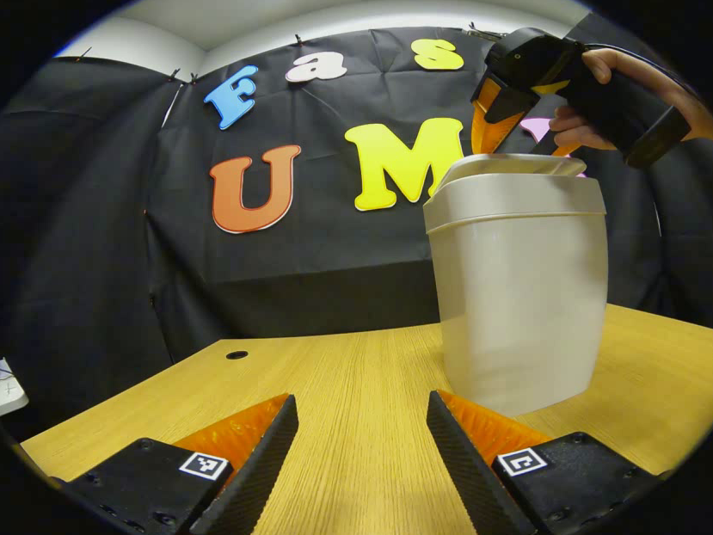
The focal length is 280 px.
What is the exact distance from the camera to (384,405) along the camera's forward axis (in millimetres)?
309

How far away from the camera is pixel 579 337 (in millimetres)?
203

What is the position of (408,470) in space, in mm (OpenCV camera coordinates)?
(44, 202, 175)

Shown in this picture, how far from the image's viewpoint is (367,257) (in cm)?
67.2

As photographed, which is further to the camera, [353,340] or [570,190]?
[353,340]

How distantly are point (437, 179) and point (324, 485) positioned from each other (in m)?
0.749

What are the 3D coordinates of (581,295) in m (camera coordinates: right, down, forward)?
(0.218, 0.026, 0.199)

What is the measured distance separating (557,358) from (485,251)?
0.149m

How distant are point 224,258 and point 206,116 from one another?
629 millimetres

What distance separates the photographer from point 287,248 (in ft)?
2.309

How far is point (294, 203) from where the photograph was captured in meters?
0.716

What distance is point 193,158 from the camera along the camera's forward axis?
738 millimetres

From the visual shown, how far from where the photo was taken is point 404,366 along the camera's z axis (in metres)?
0.431

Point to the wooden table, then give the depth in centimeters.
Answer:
[351,372], 43.0 centimeters

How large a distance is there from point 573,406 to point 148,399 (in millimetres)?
621

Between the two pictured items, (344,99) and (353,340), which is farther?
(344,99)

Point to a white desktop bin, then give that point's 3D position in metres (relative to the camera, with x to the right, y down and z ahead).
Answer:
[519,286], at (0.141, 0.017, 0.209)

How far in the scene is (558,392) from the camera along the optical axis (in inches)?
8.38

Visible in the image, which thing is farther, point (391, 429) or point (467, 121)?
point (467, 121)
